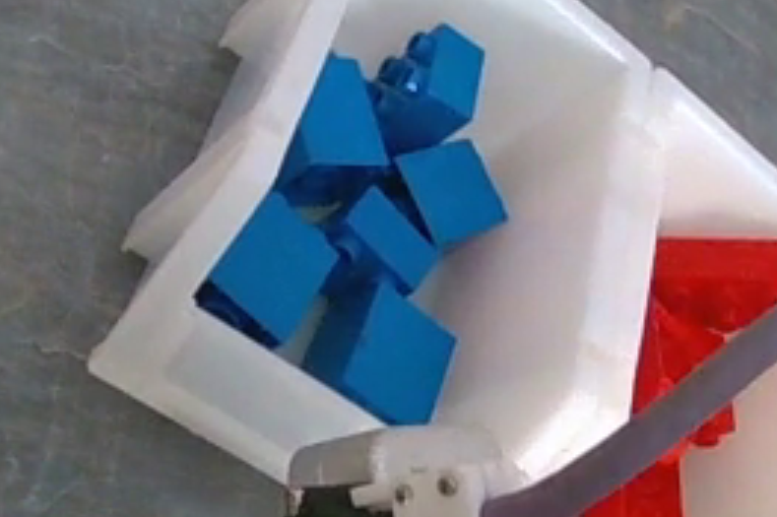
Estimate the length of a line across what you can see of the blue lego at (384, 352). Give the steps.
True size: about 4.2 cm
Edge pixels: (326, 315), (441, 388)
Size in pixels = sqrt((441 - 326)^2 + (388 - 315)^2) = 136 px
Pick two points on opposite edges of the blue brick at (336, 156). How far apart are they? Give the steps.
True size: about 4.1 cm
Edge pixels: (317, 206), (365, 85)
Size in pixels = sqrt((365 - 317)^2 + (206 - 85)^2) = 130 px
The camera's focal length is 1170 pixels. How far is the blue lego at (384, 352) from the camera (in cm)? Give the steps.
Distance = focal length * true size / size in pixels = 1170 * 4.2 / 136 = 36.1 cm
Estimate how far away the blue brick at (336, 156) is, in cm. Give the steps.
Distance = focal length * true size / size in pixels = 1170 * 4.1 / 130 = 36.9 cm
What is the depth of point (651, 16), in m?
0.56
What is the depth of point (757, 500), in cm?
40.4
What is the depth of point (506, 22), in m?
0.38
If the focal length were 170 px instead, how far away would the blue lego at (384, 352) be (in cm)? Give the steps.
Distance = focal length * true size / size in pixels = 170 * 4.2 / 136 = 5.2 cm
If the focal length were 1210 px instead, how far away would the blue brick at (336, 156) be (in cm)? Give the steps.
Distance = focal length * true size / size in pixels = 1210 * 4.1 / 130 = 38.2 cm
